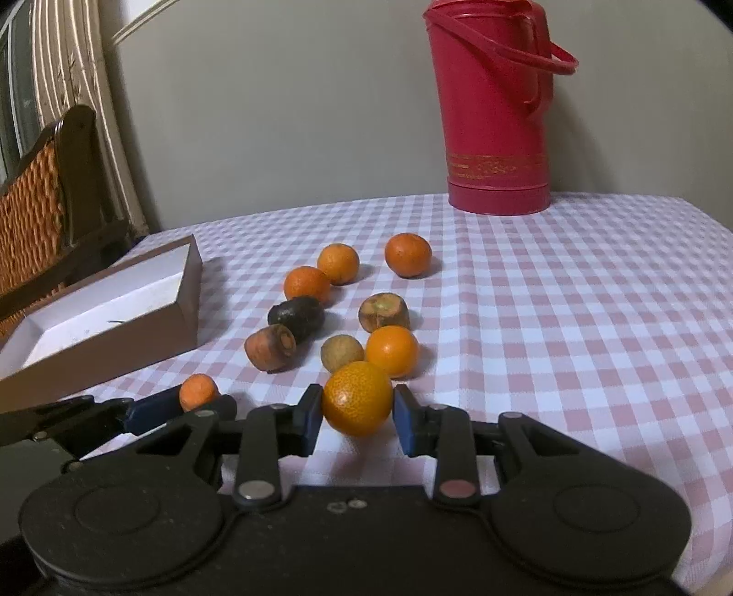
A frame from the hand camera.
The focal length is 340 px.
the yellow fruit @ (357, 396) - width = 28 mm
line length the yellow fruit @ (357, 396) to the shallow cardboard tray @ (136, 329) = 209 mm
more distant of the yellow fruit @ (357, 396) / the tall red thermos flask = The tall red thermos flask
